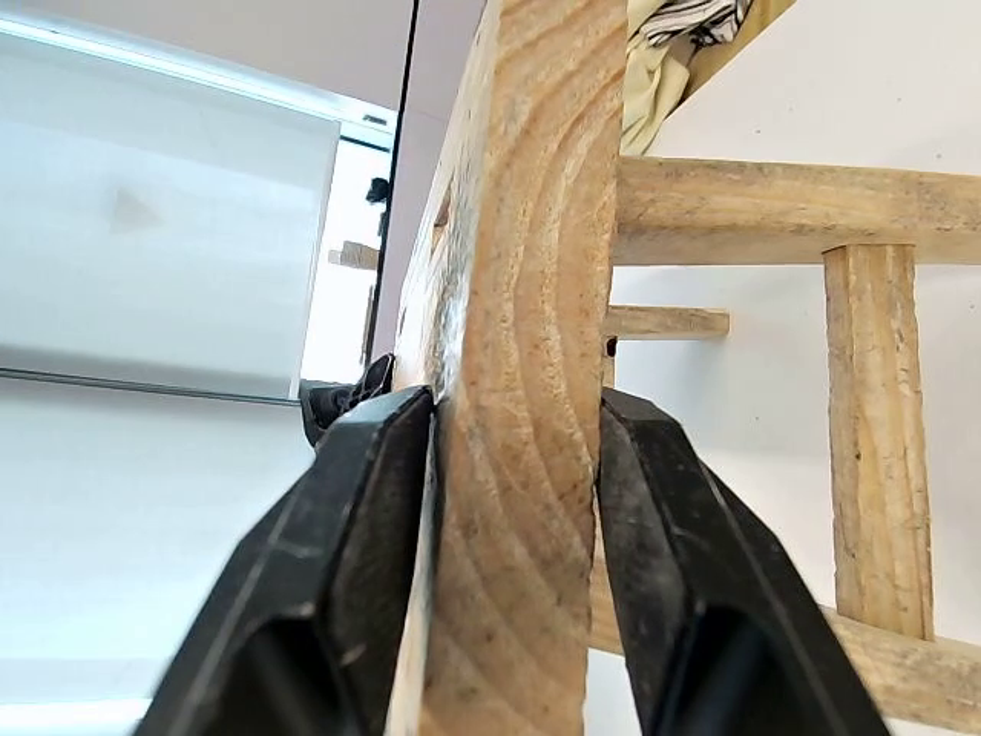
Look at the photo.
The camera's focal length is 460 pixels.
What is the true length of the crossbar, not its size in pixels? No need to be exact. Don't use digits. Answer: Nine centimetres
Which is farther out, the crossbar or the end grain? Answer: The crossbar
